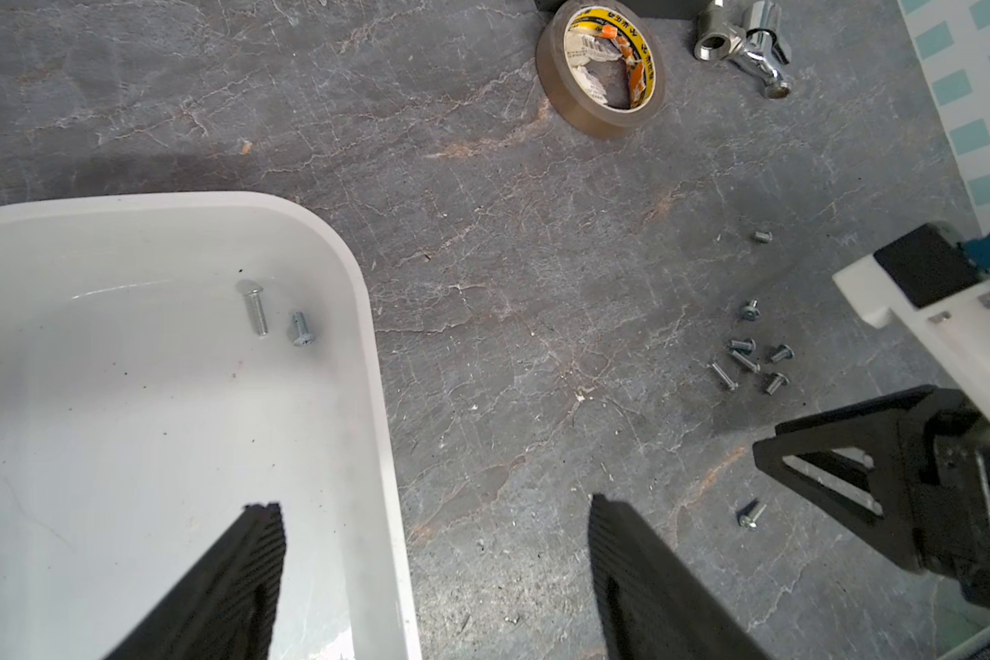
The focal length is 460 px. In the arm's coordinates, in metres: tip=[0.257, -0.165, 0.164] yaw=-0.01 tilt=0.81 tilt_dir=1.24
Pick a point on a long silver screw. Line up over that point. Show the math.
Long silver screw: at (251, 294)
Going straight down, the gripper lands at: (335, 466)
Gap right in the picture ~ -0.047 m
Gap up in the picture ~ 0.079 m
Picture right, in the arm's axes = (cos(yaw), sin(yaw)) = (cos(-0.01), sin(-0.01)) = (1.000, -0.010)
Picture up, in the arm's axes = (-sin(yaw), cos(yaw)) = (0.010, 1.000)
Move = gap right * picture right + gap up * picture up = -0.047 * (1.000, -0.010) + 0.079 * (0.010, 1.000) = (-0.046, 0.079) m
Goal = tip + move = (0.257, -0.165) + (-0.046, 0.079) = (0.211, -0.086) m
Length of the move = sqrt((-0.046)**2 + 0.079**2) = 0.091 m
Already lined up (within 0.02 m)? 0.091 >= 0.02, so no
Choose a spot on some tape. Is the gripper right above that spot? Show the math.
Tape: at (591, 27)
Going straight down, the gripper lands at: (335, 466)
Gap right in the picture ~ 0.171 m
Gap up in the picture ~ 0.284 m
Picture right, in the arm's axes = (cos(yaw), sin(yaw)) = (cos(-0.01), sin(-0.01)) = (1.000, -0.010)
Picture up, in the arm's axes = (-sin(yaw), cos(yaw)) = (0.010, 1.000)
Move = gap right * picture right + gap up * picture up = 0.171 * (1.000, -0.010) + 0.284 * (0.010, 1.000) = (0.174, 0.282) m
Goal = tip + move = (0.257, -0.165) + (0.174, 0.282) = (0.431, 0.117) m
Length of the move = sqrt(0.174**2 + 0.282**2) = 0.331 m
Lined up (within 0.02 m)? 0.331 >= 0.02, so no
